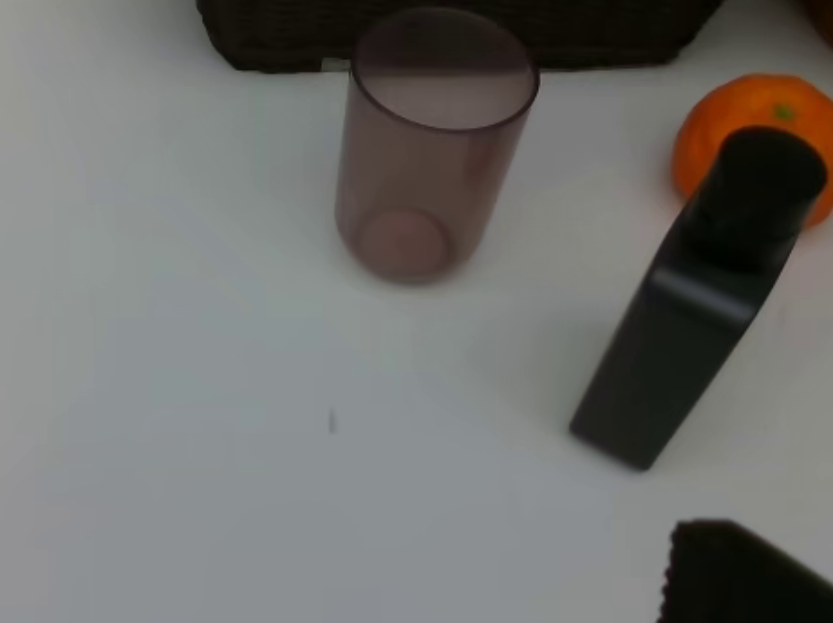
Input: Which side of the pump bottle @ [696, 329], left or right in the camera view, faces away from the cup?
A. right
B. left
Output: A
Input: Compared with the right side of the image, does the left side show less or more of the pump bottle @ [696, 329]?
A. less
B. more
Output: A
